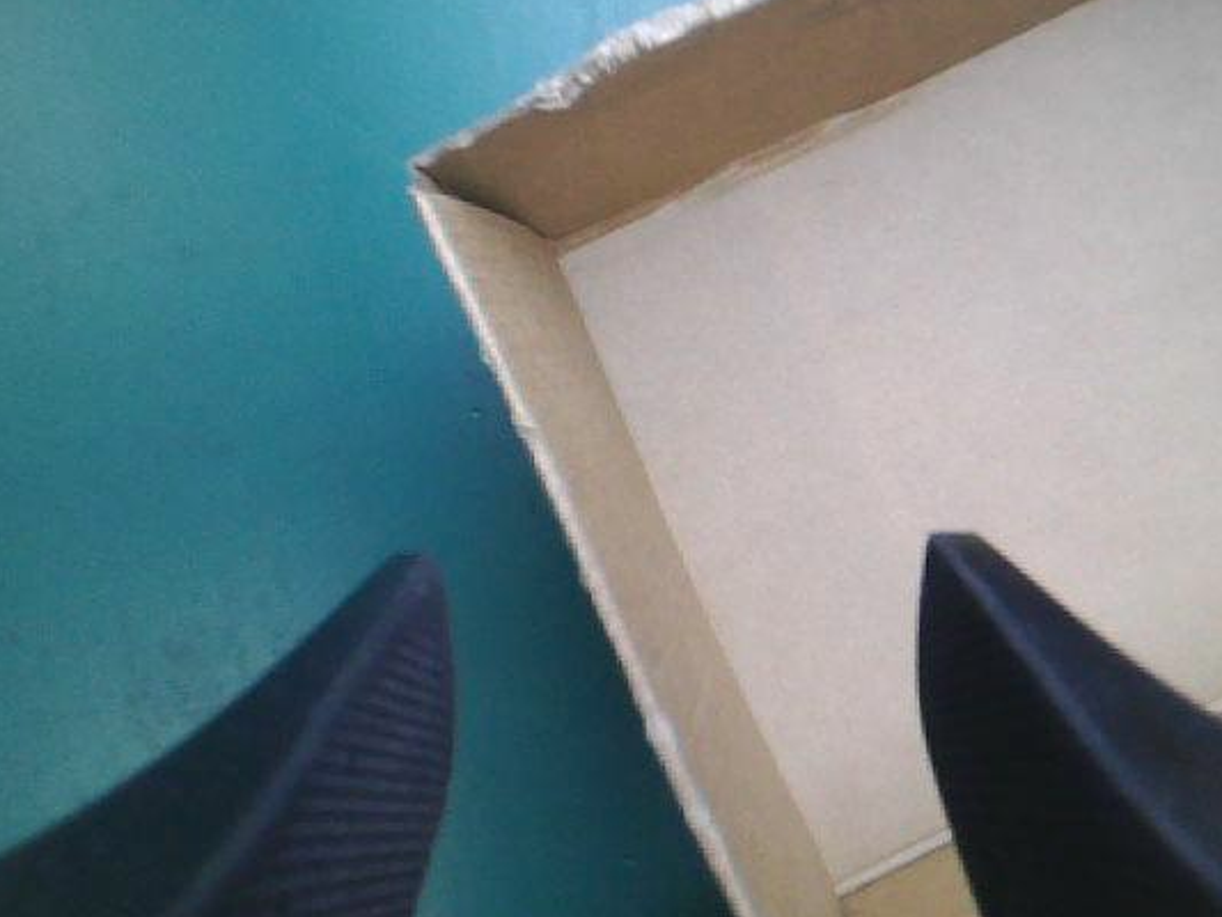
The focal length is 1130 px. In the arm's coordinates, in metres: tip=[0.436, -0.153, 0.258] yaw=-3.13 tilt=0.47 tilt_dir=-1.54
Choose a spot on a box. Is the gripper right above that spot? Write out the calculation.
Box: at (991, 223)
Where the gripper would land: (685, 524)
Error right in the image ≈ 0.083 m
Error up in the image ≈ 0.077 m
Image right, in the arm's axes = (cos(yaw), sin(yaw)) = (cos(-3.13), sin(-3.13)) = (-1.000, -0.012)
Image up, in the arm's axes = (-sin(yaw), cos(yaw)) = (0.012, -1.000)
Move = error right × image right + error up × image up = 0.083 × (-1.000, -0.012) + 0.077 × (0.012, -1.000) = (-0.082, -0.078) m
Target = tip + move = (0.436, -0.153) + (-0.082, -0.078) = (0.354, -0.231) m
Length of the move = √((-0.082)² + (-0.078)²) = 0.113 m
Lined up (within 0.02 m)? 0.113 ≥ 0.02, so no
